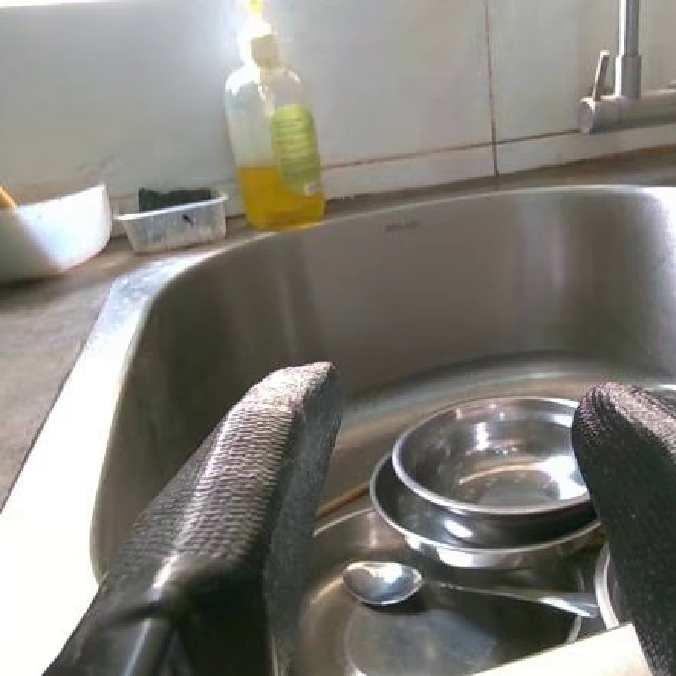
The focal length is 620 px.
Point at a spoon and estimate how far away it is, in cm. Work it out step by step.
Pixel: (387, 581)
Endpoints: (342, 582), (594, 595)
Apparent size = sqrt((594 - 342)**2 + (595 - 582)**2) = 252 px
Real size ~ 15.2 cm
Depth = focal length * real size / apparent size = 620 * 15.2 / 252 = 37.4 cm
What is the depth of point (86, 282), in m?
0.433
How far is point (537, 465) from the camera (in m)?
0.447
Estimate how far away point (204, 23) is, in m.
0.513
